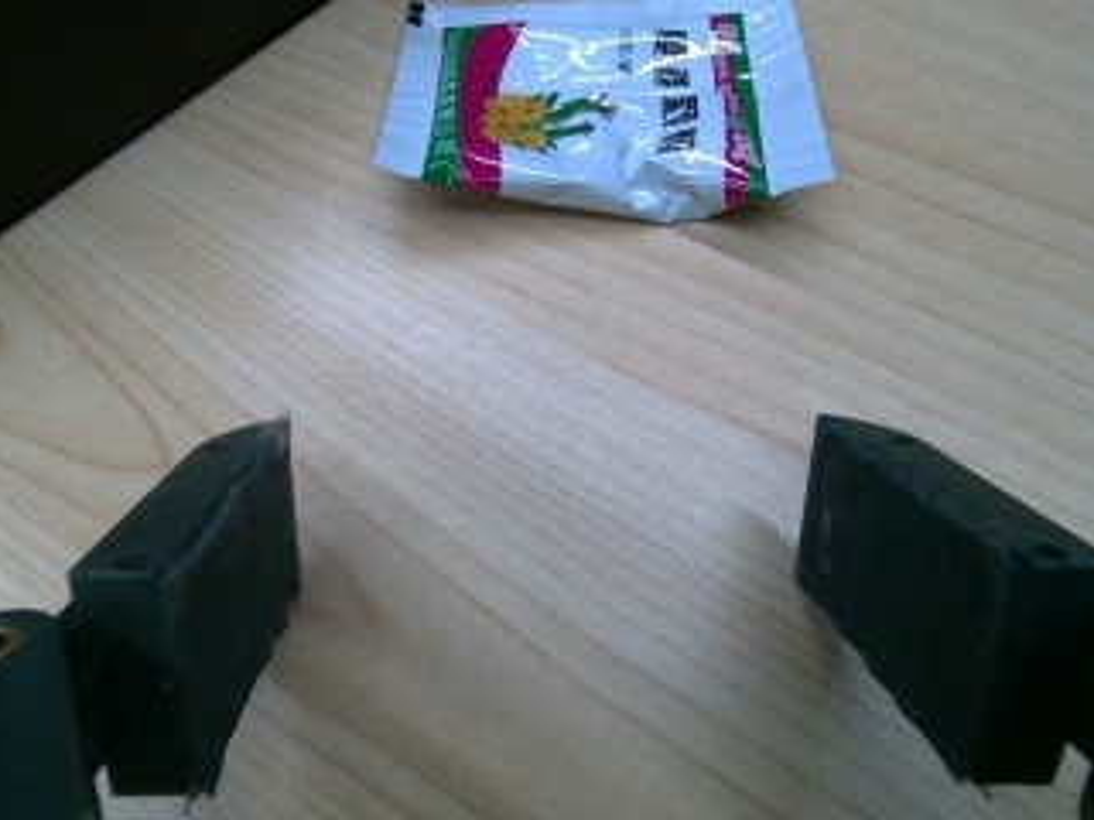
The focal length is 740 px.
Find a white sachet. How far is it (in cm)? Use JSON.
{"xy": [603, 107], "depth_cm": 14.0}
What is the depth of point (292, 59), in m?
0.160
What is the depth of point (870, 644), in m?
0.078
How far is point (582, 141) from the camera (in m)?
0.134
